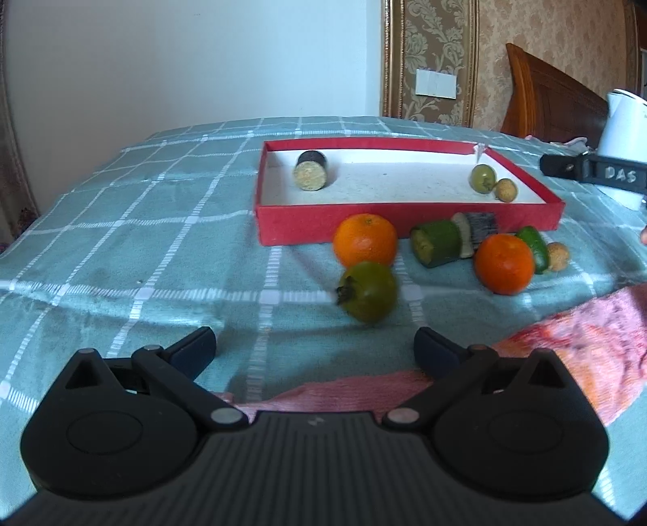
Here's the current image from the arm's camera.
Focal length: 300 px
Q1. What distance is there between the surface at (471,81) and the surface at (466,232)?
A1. Looks like 1012 mm.

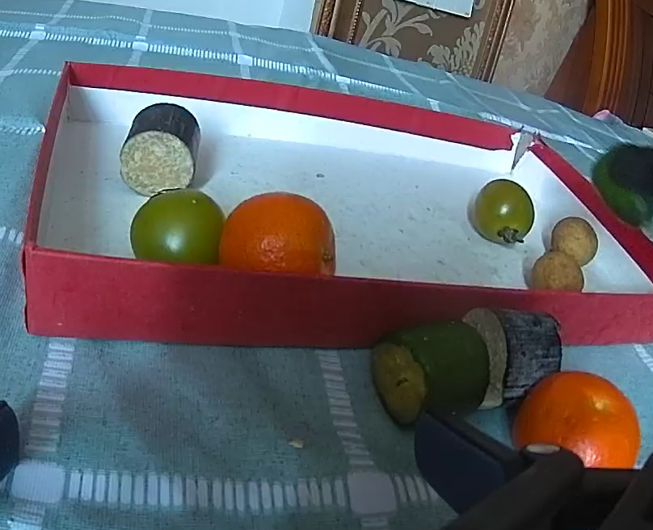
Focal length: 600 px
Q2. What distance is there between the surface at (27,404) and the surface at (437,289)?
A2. Looks like 135 mm.

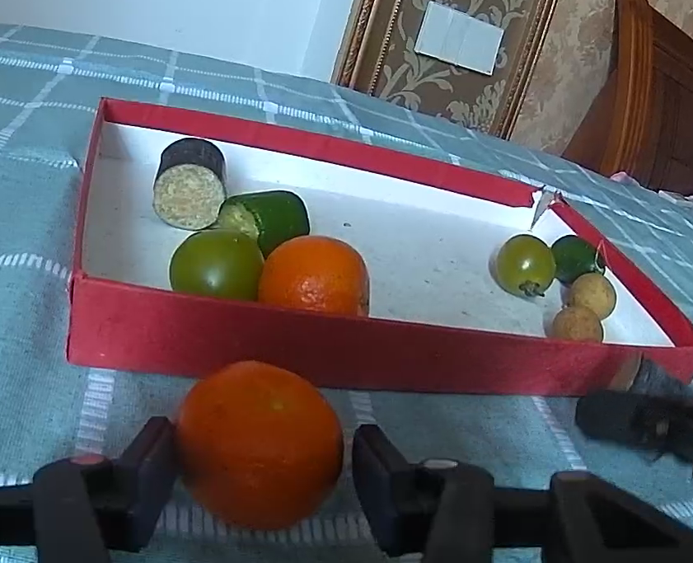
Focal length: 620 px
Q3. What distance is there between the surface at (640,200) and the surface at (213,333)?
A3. Looks like 764 mm.

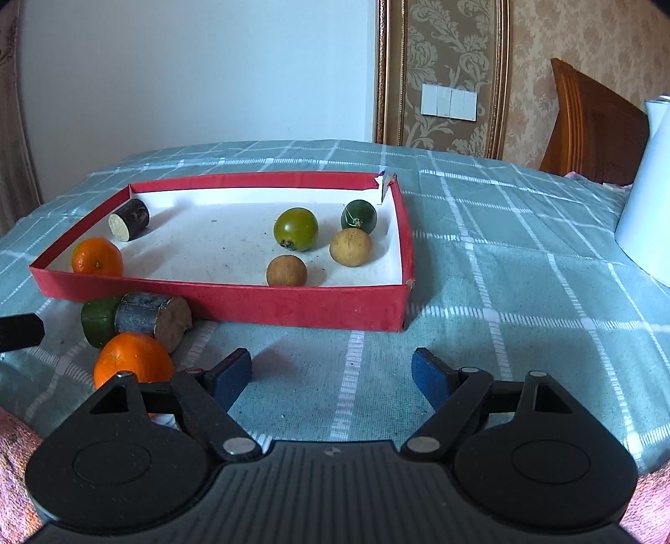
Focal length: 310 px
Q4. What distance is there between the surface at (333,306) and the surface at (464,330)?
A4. Looks like 85 mm.

